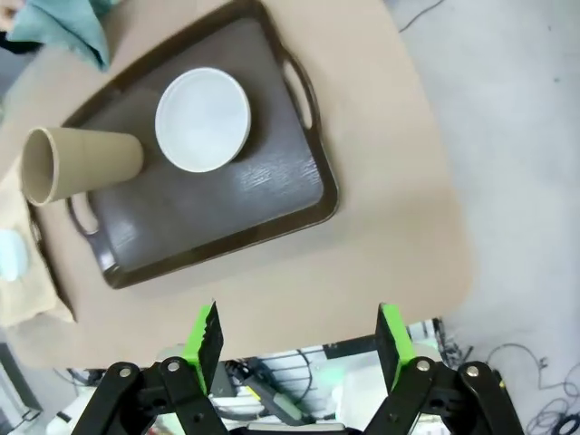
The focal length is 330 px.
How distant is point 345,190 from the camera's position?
37.3cm

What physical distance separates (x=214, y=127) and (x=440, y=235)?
0.986 feet

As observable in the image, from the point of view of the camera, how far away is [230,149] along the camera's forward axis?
1.263 ft

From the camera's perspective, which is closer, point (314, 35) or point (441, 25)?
point (314, 35)

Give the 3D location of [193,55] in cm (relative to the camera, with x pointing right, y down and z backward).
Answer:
(-12.7, -21.7, -37.6)

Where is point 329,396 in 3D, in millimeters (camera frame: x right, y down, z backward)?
(77, 348, -599)

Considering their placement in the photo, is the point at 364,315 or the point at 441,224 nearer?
the point at 441,224

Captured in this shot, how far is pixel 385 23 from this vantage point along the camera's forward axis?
1.039 ft

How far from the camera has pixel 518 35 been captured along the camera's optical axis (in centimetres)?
94.7

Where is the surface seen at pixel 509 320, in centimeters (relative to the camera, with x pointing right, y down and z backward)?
(97.8, 43.4, -120.4)

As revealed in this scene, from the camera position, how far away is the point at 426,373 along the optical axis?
3.59 inches

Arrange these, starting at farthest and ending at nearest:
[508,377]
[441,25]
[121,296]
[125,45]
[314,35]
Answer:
[508,377], [441,25], [121,296], [125,45], [314,35]

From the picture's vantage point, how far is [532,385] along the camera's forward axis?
4.028 ft

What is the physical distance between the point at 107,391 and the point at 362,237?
332 mm

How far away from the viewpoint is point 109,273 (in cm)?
47.2

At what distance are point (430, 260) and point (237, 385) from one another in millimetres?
512

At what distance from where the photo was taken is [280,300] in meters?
0.42

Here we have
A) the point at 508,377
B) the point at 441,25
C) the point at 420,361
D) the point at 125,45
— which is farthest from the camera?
the point at 508,377

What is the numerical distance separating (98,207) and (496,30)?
1.45 meters

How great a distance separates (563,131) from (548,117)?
93mm

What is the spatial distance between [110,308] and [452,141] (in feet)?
4.00

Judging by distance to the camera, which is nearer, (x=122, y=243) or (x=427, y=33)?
(x=122, y=243)

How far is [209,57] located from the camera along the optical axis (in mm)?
372
